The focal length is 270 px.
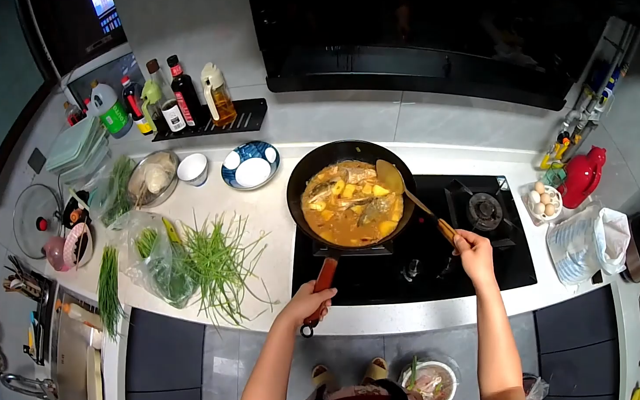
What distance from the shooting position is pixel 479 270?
0.39 m

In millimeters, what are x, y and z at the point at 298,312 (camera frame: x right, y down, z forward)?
(-41, 206, 461)

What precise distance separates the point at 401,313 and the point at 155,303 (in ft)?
2.50

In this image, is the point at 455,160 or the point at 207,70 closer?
the point at 207,70

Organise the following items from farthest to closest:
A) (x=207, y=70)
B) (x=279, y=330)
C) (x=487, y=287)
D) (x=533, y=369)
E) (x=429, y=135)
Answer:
(x=533, y=369) > (x=429, y=135) > (x=207, y=70) > (x=279, y=330) > (x=487, y=287)

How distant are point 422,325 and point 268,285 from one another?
1.432ft

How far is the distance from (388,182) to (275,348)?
51.9cm

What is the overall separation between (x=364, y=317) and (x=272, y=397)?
0.35 meters

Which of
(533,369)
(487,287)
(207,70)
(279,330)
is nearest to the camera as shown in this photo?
(487,287)

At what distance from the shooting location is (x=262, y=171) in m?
0.90

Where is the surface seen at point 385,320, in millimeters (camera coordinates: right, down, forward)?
(167, 316, 641)

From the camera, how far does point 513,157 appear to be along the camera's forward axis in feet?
2.92

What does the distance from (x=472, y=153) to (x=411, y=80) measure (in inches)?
15.92

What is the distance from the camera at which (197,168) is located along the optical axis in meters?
0.86

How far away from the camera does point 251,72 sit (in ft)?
2.29

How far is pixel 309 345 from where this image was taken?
1280 mm

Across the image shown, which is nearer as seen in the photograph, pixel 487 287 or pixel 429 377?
pixel 487 287

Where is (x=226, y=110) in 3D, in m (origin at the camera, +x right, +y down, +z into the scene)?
(-0.290, -0.267, 0.752)

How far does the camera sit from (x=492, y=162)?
2.880ft

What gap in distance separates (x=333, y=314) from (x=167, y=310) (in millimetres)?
506

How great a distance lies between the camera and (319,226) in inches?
27.22

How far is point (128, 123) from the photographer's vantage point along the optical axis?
964 millimetres

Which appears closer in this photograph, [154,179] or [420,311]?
[420,311]
